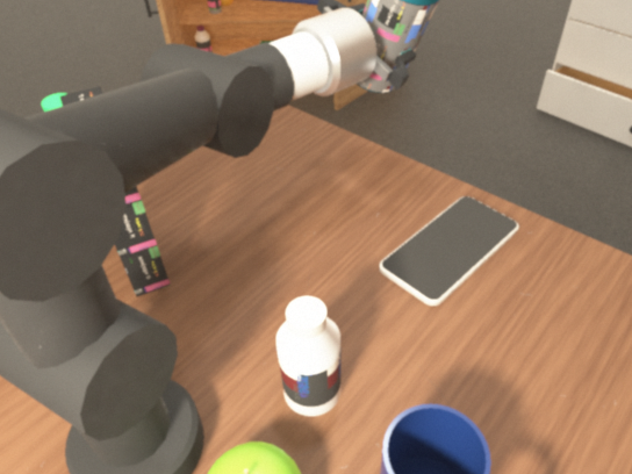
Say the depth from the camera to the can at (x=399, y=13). 531 mm.
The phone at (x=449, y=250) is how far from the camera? 591 mm.
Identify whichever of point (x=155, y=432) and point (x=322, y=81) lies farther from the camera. Point (x=322, y=81).
